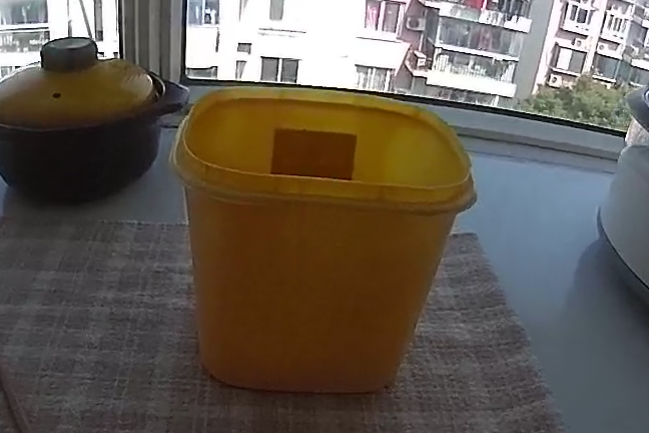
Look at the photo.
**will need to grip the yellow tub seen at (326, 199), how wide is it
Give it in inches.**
Approx. 4.7 inches

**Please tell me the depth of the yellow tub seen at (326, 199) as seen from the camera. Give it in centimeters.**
Approx. 25.2 centimeters

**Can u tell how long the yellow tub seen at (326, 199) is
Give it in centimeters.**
Approx. 17.1 centimeters

